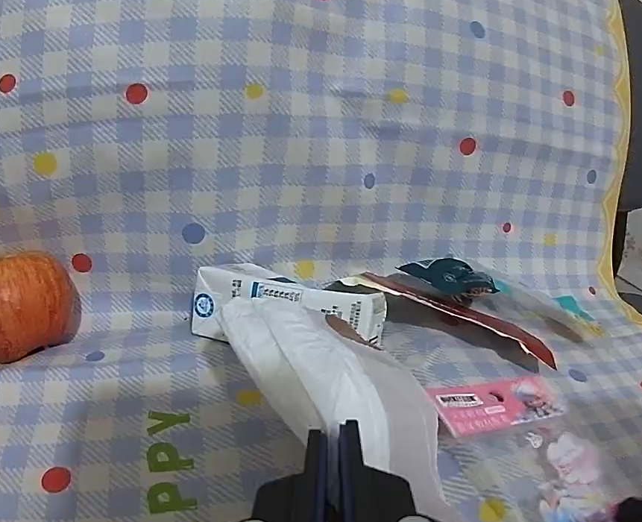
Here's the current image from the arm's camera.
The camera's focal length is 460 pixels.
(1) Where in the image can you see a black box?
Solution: No black box visible.
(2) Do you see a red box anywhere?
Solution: No.
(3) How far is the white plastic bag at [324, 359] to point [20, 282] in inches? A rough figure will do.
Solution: 8 inches.
